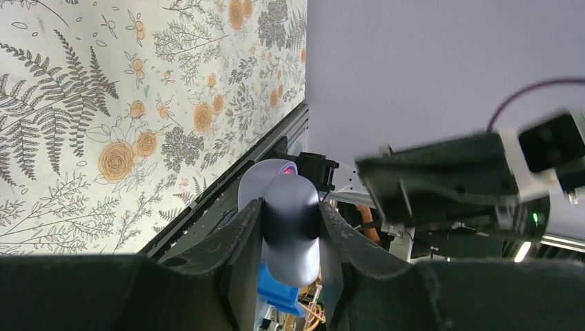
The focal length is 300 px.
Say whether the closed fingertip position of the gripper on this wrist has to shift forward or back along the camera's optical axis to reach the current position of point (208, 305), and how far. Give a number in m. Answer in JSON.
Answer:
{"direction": "back", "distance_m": 0.090}

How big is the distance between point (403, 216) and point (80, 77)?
29.3 centimetres

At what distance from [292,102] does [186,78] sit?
427mm

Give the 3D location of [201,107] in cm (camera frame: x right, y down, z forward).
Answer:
(-12.8, -8.3, 40.7)

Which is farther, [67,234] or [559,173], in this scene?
[67,234]

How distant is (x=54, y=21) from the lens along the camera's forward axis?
8.59 inches

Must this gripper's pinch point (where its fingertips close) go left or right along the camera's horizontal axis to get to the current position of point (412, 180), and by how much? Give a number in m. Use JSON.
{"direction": "right", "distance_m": 0.086}

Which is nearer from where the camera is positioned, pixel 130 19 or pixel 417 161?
pixel 417 161

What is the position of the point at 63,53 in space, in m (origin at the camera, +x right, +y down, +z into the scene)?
(-0.179, -0.089, 0.227)

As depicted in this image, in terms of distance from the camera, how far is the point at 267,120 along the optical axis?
24.86 inches

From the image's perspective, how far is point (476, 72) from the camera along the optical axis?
0.72 m

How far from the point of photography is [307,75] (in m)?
0.87

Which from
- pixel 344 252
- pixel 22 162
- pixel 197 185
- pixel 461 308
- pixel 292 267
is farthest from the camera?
pixel 197 185

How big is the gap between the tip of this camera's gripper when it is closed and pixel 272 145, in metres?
0.53

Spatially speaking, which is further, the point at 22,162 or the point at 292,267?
the point at 22,162

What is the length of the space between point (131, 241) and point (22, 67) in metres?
0.19

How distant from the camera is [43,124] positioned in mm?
223

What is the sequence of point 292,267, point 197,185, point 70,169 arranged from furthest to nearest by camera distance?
point 197,185 > point 70,169 > point 292,267

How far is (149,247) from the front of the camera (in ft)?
1.18

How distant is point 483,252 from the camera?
3.371 ft

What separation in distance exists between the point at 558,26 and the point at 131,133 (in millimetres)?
854

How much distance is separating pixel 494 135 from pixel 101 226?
1.181 ft

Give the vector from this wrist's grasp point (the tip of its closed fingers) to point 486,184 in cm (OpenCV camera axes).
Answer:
(14.5, -0.7, 6.8)

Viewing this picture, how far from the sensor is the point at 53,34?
0.718 feet

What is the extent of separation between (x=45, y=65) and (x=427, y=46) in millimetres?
764

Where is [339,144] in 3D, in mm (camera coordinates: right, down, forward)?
(146, -77, 946)

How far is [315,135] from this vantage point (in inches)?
37.67
